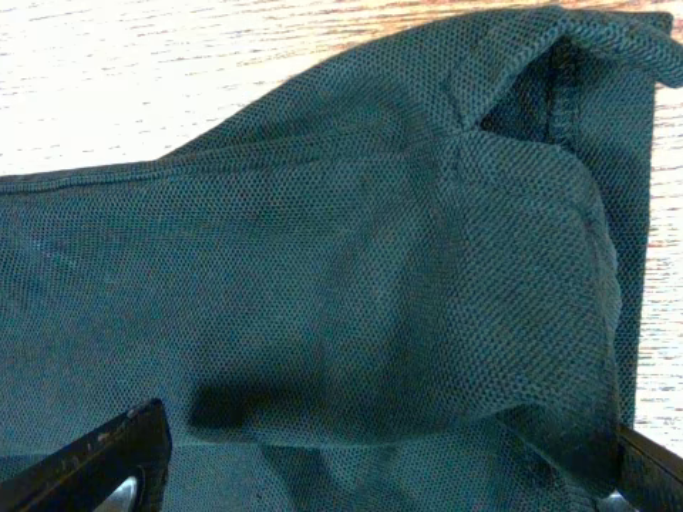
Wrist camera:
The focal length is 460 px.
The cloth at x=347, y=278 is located 3 cm from the end effector's fingertips.
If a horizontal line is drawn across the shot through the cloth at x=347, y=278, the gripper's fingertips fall below it.
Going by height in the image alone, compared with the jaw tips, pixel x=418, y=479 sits lower.
